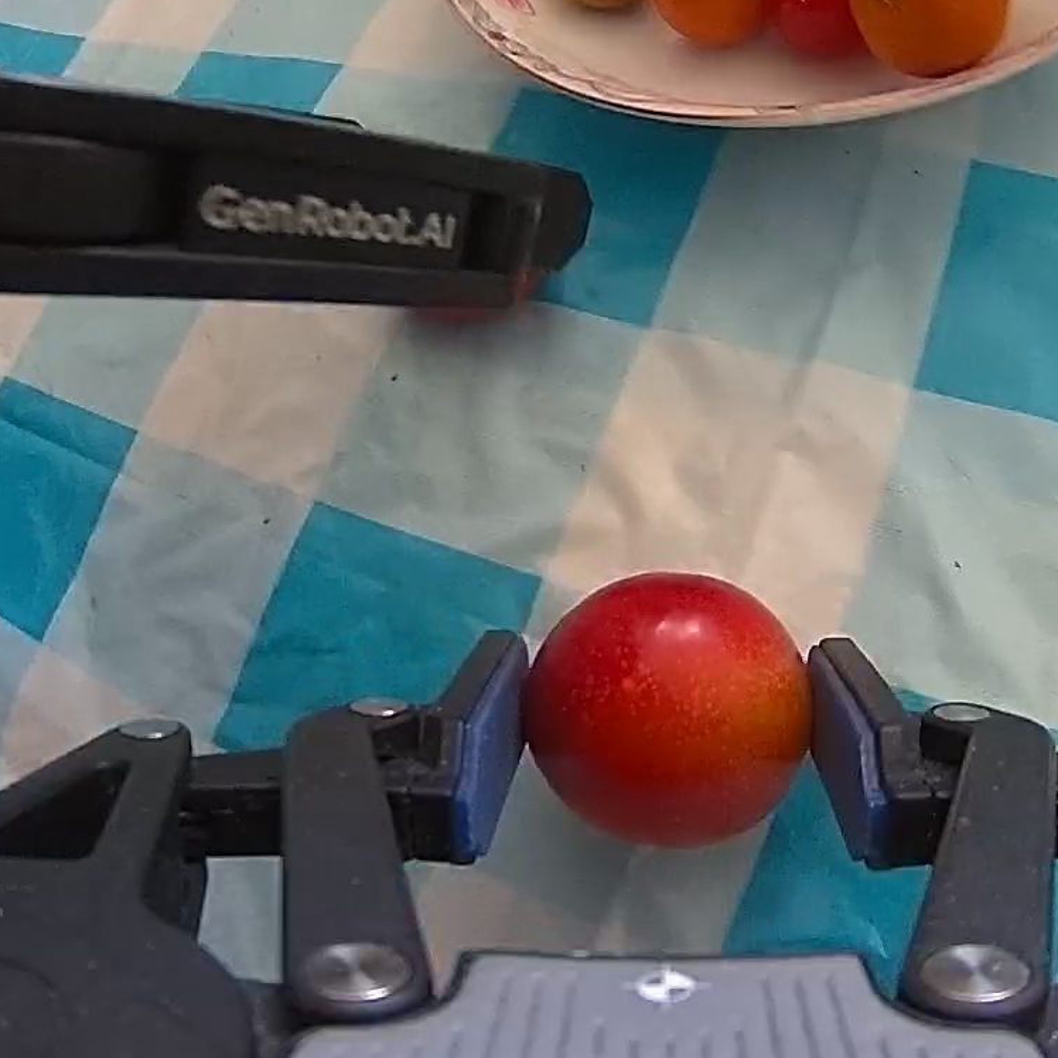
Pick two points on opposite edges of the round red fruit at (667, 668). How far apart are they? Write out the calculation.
Physical size ≈ 3.5 cm
Edges: (667, 572), (667, 847)
Size in the image = 847 - 572 = 275 px
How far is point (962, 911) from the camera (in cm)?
6.4
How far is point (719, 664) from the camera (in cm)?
12.2
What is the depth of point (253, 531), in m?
0.213
